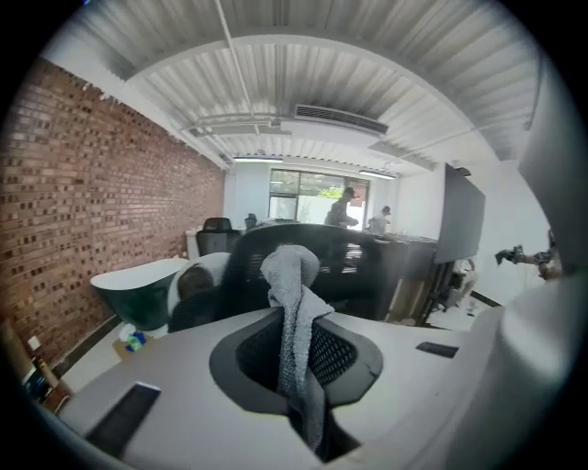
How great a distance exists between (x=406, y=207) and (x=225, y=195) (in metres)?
4.958

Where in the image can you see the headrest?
(321, 252)

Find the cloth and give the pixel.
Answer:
(289, 275)

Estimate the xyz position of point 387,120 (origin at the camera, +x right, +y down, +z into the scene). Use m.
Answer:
(1.337, -1.607, 1.438)

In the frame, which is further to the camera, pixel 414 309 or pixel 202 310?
pixel 414 309

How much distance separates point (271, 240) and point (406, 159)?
3.538 metres

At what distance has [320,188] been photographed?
3.669 m

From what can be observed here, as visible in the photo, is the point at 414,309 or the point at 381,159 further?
the point at 381,159

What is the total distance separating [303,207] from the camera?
3758mm

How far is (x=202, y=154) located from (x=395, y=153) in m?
3.832

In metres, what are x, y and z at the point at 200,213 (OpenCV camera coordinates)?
(-1.930, -0.395, 2.549)

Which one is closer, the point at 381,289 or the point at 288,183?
the point at 381,289

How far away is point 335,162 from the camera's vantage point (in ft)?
11.108

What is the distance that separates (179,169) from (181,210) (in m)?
0.674

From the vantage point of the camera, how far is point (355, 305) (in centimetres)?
25.1

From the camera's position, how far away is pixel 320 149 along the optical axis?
275.8 cm

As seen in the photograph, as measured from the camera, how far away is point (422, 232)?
263.7cm

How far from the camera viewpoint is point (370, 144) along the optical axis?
1866mm

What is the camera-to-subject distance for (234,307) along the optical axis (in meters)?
0.166
